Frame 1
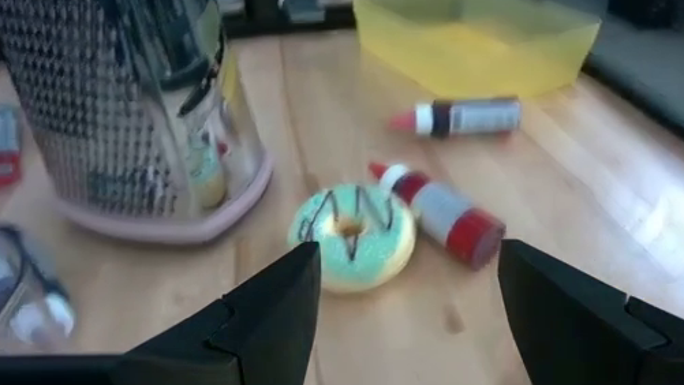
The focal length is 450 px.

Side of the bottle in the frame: right.
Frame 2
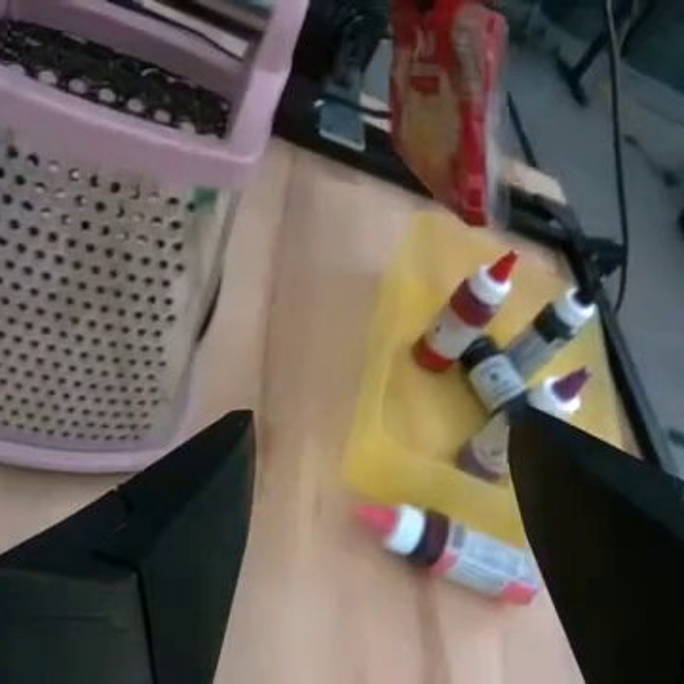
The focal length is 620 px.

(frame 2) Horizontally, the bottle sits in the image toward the right.
